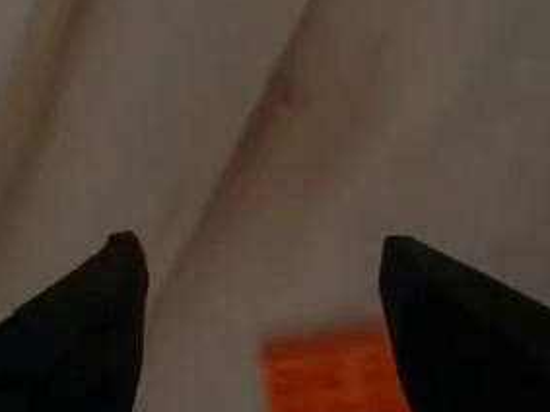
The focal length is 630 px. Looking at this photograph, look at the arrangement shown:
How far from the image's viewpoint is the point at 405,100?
0.236 meters

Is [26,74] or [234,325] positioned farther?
[234,325]

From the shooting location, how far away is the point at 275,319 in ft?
0.829

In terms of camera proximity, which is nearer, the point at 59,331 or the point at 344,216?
the point at 59,331

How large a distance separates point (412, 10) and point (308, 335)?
0.425 ft

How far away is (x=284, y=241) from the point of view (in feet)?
0.808

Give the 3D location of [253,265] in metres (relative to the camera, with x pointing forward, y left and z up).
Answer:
(0.248, 0.009, -0.023)

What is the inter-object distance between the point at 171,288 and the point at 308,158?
0.243 feet

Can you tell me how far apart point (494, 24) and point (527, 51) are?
16mm

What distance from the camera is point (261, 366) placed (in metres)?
0.256

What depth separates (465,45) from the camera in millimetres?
233

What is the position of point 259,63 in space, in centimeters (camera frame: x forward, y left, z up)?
(23.2, 0.6, 5.3)

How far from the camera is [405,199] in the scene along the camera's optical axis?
0.800 ft

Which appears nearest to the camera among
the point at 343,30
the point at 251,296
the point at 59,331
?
the point at 59,331

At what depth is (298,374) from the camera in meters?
0.235

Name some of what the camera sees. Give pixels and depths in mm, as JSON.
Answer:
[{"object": "orange brick", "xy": [333, 385], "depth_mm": 237}]

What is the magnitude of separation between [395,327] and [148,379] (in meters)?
0.176

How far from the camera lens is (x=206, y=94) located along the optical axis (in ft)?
0.768
